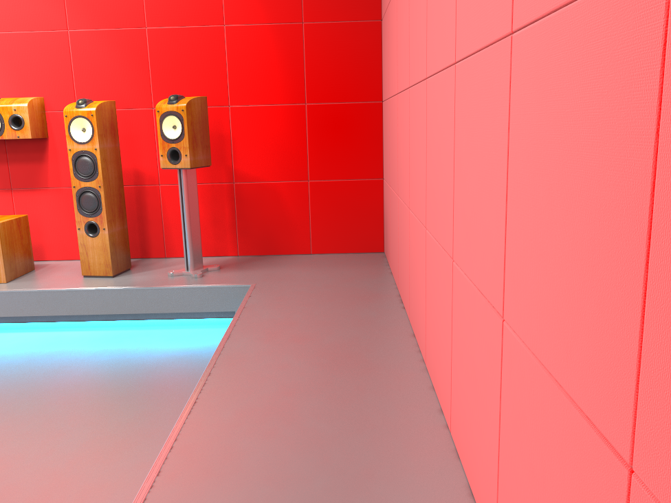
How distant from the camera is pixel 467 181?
1406 millimetres

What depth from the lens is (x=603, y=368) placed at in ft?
2.27

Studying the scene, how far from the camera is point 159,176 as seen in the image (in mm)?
4062

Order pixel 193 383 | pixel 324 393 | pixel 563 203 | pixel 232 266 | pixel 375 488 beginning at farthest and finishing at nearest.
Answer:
pixel 232 266, pixel 193 383, pixel 324 393, pixel 375 488, pixel 563 203

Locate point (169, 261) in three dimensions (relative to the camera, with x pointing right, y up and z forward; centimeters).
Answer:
(-111, -7, 407)

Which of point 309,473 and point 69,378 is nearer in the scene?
point 309,473

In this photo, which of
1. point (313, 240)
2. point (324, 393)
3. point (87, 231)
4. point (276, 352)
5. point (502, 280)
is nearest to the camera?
point (502, 280)

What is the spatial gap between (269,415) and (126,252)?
2.29 metres

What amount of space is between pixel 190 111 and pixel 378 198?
1353mm

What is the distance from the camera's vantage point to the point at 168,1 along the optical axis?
3.84m

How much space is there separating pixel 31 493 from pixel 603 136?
197 cm

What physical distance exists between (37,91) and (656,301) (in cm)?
420

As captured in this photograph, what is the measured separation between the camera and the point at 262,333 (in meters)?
2.59

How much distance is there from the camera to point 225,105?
3.97 metres

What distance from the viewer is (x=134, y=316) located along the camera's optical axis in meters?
3.64

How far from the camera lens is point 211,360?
2.30 metres

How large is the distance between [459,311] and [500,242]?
44cm

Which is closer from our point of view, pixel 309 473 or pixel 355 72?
pixel 309 473

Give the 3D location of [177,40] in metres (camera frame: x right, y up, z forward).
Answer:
(-1.01, 1.34, 3.89)

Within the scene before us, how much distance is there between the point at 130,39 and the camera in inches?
153

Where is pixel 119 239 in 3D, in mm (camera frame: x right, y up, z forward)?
(-1320, 73, 3711)

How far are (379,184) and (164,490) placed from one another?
287 cm
